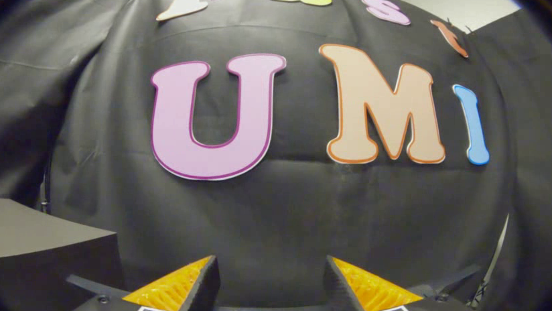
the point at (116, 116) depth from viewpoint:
14.3 in
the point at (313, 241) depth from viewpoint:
13.2 in
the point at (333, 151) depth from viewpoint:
14.2 in
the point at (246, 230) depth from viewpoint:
13.2 in
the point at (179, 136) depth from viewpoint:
14.0 in
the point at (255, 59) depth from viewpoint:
15.2 in
